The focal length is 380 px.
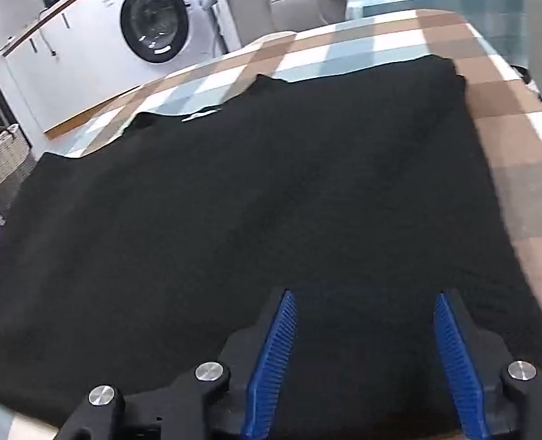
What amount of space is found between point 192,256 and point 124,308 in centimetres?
6.5

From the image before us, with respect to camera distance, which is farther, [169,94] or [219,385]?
[169,94]

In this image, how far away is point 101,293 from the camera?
0.280 m

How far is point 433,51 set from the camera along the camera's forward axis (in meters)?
0.397

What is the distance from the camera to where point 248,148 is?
34.1 centimetres

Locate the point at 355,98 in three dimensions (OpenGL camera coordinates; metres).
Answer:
(0.074, 0.111, -0.327)

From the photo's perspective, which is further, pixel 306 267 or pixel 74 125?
pixel 74 125

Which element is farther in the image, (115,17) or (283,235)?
(115,17)

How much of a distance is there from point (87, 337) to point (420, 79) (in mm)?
353

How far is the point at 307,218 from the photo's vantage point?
0.800 ft

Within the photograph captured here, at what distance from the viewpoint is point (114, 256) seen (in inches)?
12.17

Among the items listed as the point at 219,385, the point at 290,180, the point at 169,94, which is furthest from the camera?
the point at 169,94

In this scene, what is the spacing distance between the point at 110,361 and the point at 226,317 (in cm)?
9.3

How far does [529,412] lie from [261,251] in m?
0.196

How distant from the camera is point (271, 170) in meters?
0.299

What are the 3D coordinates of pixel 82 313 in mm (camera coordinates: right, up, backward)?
(-156, -74, -271)

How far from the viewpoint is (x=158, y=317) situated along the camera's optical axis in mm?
235

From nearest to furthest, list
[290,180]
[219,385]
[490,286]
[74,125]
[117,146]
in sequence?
1. [219,385]
2. [490,286]
3. [290,180]
4. [117,146]
5. [74,125]

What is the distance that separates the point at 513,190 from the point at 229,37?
8.453 feet

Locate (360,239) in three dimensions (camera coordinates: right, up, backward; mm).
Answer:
(51, -11, -214)

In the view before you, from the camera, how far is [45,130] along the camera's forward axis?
3268 millimetres

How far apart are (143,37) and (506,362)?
3057 millimetres

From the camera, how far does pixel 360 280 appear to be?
0.634ft
